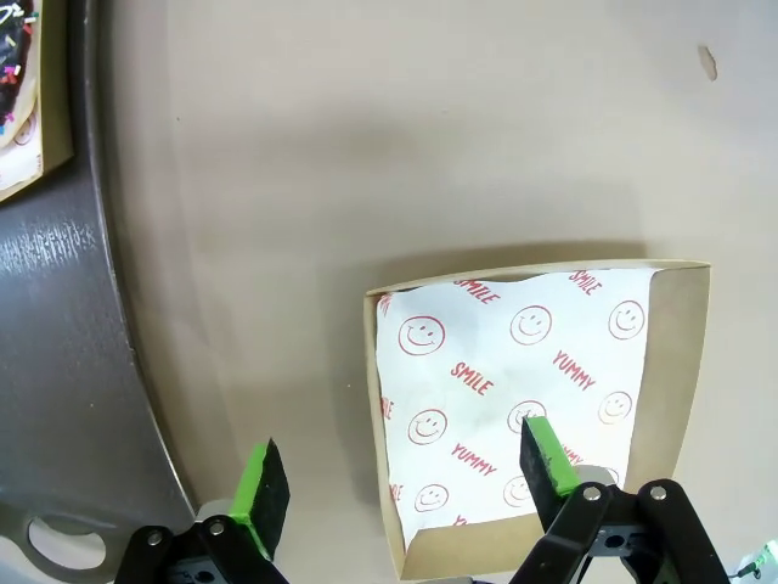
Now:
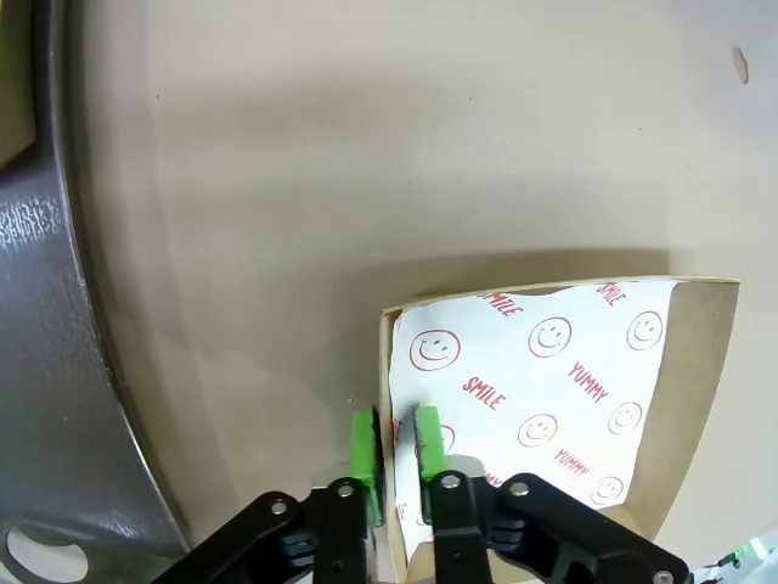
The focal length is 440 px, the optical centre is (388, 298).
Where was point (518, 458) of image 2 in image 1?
[510, 445]
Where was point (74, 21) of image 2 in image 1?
[105, 52]
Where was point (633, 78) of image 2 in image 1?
[599, 83]
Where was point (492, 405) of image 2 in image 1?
[481, 391]
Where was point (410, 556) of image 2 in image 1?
[408, 543]
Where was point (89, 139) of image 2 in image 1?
[120, 154]
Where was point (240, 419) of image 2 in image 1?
[250, 404]
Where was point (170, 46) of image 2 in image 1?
[189, 75]
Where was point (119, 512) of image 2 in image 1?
[138, 500]
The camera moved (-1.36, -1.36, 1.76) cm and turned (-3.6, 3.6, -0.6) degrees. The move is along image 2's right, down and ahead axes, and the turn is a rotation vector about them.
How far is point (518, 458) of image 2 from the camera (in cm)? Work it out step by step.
Same point in image 1: (510, 445)
Lens distortion: too large to triangulate
Depth ≈ 17.7 cm
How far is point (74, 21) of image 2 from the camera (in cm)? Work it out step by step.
Same point in image 1: (105, 52)
Lens distortion: too large to triangulate
Depth ≈ 10.7 cm
